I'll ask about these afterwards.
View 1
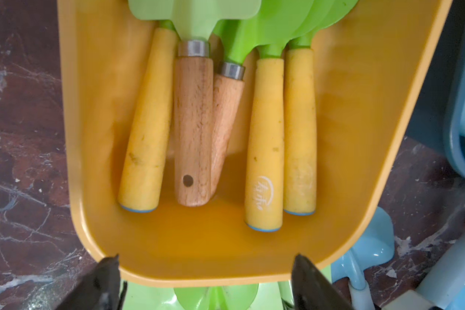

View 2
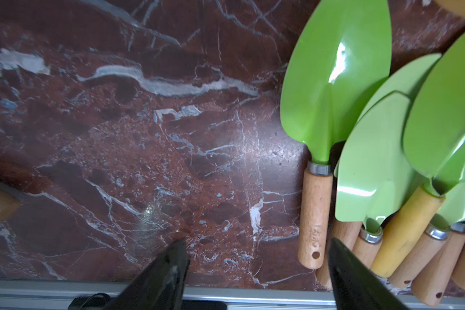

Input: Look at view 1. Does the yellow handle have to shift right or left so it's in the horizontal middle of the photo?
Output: Right.
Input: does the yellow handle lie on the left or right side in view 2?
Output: Right.
